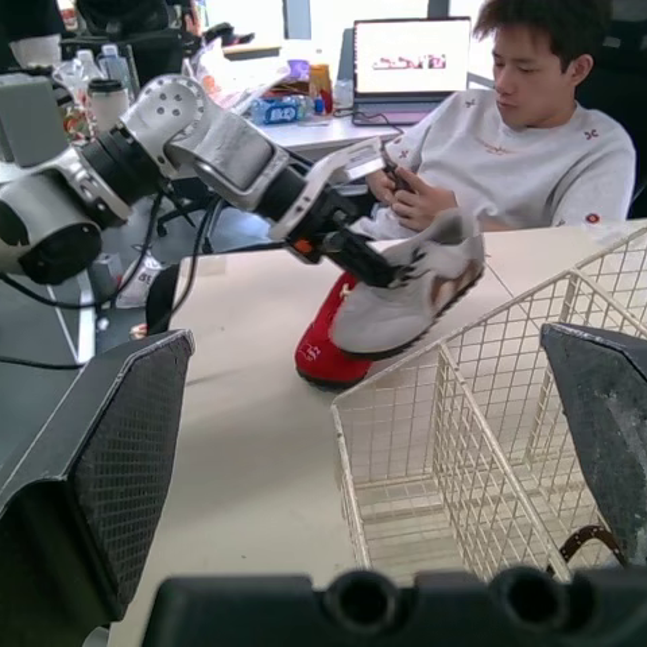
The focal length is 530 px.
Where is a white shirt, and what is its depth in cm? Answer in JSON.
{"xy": [568, 174], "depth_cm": 90.8}
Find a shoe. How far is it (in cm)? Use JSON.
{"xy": [379, 322], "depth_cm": 41.4}
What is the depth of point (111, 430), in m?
0.068
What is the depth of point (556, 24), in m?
0.810
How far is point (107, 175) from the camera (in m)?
0.388
